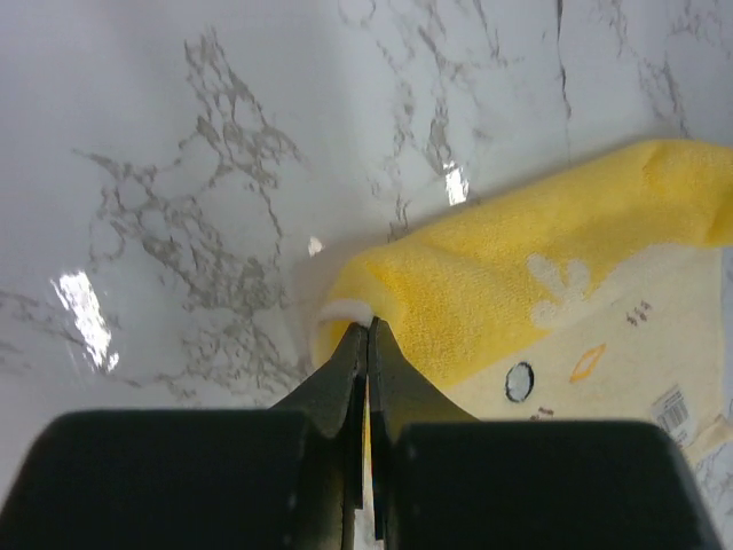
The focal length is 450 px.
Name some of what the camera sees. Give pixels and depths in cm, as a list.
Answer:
- small white tag (671,408): 27.6 cm
- yellow towel (550,287): 19.1 cm

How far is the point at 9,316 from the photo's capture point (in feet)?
0.432

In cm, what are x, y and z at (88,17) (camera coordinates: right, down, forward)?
(-8.2, -7.5, 12.8)

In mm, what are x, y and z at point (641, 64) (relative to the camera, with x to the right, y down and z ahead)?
(136, -107, 224)

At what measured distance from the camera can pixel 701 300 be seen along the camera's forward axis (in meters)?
0.275

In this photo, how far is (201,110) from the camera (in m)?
0.144

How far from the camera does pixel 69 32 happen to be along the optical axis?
12.6cm

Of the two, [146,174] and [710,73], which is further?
[710,73]

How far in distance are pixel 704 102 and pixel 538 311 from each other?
6.84 inches

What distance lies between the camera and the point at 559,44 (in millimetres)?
200

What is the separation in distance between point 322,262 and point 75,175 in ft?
0.273

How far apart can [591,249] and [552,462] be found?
193mm

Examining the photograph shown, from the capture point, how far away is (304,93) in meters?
0.157

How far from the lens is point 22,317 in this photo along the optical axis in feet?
0.436

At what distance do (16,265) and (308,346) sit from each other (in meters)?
0.096

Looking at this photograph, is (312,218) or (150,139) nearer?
(150,139)

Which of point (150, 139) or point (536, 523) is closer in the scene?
point (536, 523)

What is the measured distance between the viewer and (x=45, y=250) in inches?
5.22
